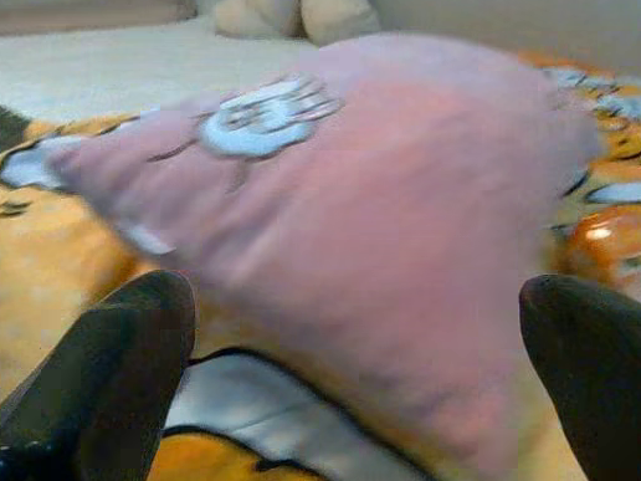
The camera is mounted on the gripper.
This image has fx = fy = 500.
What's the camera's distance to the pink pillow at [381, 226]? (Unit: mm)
227mm.

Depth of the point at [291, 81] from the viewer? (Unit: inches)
12.2in.

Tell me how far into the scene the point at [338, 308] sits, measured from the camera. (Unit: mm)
218mm.

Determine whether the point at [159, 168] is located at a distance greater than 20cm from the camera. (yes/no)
Yes.

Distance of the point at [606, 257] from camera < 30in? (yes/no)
Yes.

